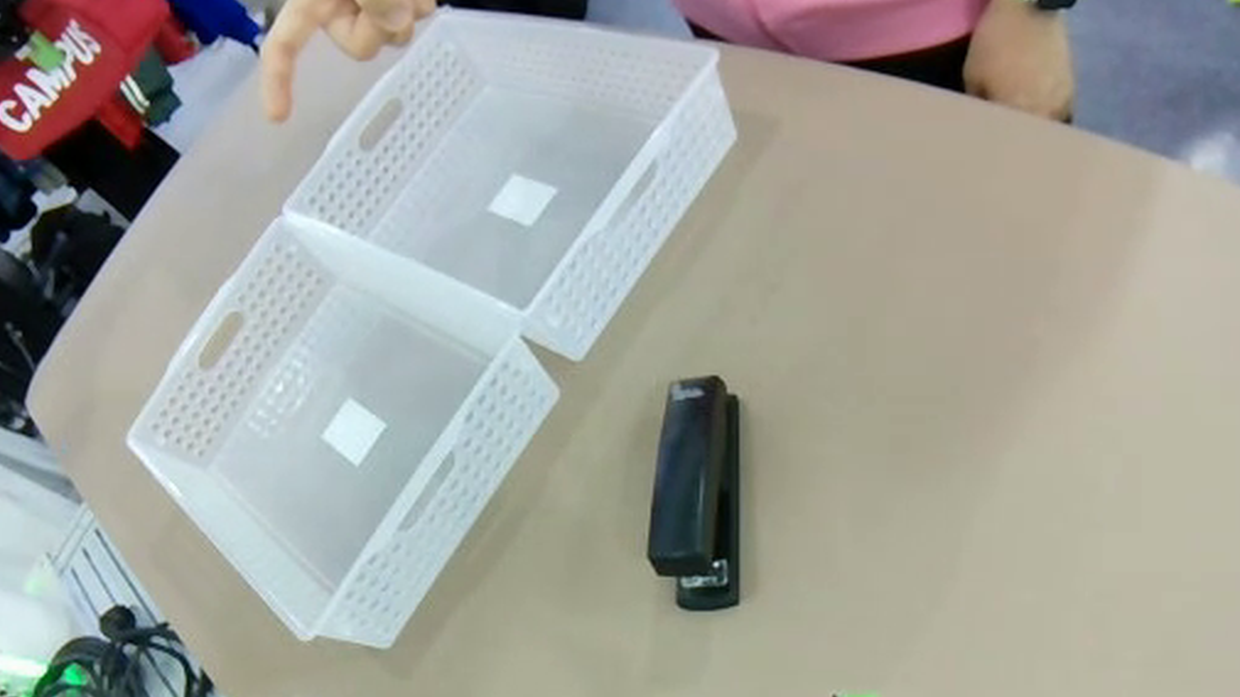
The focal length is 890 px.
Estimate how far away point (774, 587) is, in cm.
43.8
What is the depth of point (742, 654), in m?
0.432
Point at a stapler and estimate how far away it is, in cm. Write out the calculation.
Location: (696, 492)
Edge pixels: (694, 379), (694, 609)
Size in pixels = 609 - 379 = 230 px
True size: about 11.9 cm
Depth = focal length * true size / size in pixels = 890 * 11.9 / 230 = 46.0 cm
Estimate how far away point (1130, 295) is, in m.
0.402
